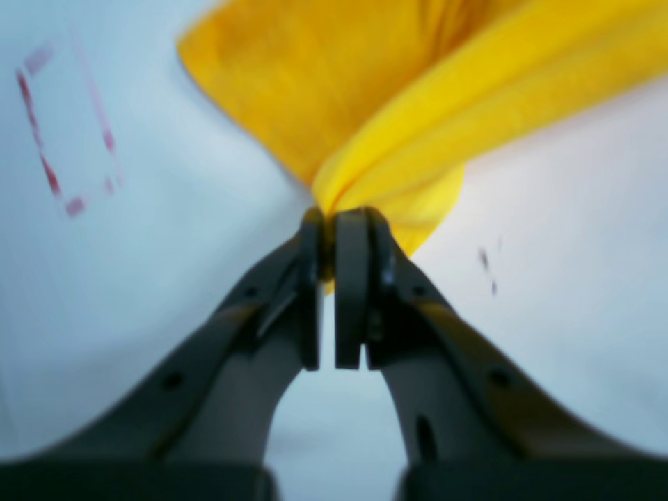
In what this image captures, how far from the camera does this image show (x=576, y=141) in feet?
0.624

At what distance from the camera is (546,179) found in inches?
7.76

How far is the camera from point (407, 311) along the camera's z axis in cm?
8.2

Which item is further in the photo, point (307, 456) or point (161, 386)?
point (307, 456)

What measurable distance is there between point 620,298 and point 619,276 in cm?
1.1

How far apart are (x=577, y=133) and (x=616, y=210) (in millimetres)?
43

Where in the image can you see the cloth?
(431, 104)

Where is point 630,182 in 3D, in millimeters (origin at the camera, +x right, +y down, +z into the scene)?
(144, -33, 180)

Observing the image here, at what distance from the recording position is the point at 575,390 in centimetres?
18.7

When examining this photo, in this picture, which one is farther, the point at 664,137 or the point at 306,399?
the point at 306,399

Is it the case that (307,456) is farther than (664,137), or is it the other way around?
(307,456)

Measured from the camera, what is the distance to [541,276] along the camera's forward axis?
0.197 metres

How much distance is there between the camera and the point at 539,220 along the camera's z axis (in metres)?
0.198

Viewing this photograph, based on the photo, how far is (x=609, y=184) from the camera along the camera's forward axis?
0.184 meters

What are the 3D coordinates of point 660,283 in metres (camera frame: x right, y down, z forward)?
(0.154, 0.016, 0.174)

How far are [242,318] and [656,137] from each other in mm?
209

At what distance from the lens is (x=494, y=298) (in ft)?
0.679

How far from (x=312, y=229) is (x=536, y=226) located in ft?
0.493
